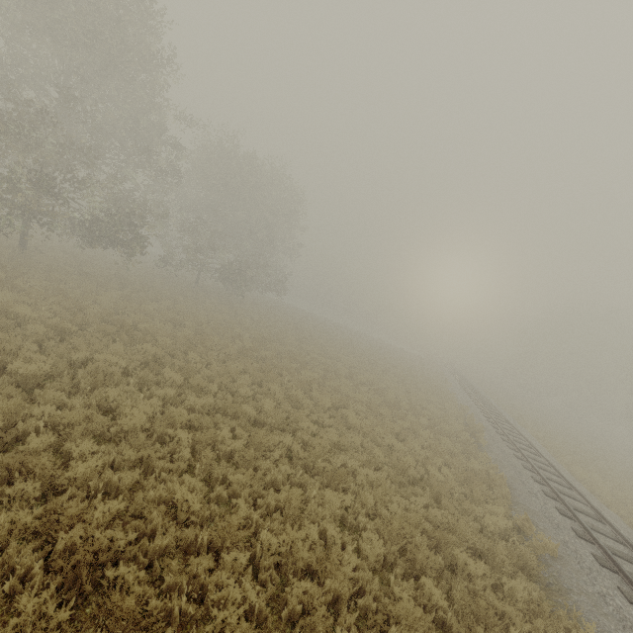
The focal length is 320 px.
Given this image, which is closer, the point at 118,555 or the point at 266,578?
the point at 118,555

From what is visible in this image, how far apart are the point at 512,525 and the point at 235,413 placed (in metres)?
9.31

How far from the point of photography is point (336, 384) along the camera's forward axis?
17891 millimetres

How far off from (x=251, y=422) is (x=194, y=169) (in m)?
29.0

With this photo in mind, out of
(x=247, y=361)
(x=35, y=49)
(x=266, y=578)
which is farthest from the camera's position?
(x=35, y=49)

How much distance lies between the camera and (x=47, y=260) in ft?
66.5

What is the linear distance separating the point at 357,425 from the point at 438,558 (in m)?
5.47

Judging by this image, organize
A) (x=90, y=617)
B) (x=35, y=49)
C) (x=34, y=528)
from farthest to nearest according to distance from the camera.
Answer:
(x=35, y=49) > (x=34, y=528) > (x=90, y=617)

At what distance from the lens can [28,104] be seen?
46.7 ft

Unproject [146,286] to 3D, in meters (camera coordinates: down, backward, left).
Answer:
(-2.24, -23.48, 12.59)

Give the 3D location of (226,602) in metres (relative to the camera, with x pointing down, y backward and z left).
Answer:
(4.18, -4.62, 1.32)

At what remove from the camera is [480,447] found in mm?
16156

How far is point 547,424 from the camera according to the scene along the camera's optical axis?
32.2 m

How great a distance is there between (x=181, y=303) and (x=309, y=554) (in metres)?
21.7

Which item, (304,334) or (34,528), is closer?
(34,528)

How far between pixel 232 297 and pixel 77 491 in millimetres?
31494

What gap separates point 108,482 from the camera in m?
5.94

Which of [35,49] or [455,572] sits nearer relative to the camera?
[455,572]

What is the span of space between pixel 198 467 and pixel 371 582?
164 inches

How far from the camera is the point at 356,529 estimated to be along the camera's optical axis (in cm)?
748
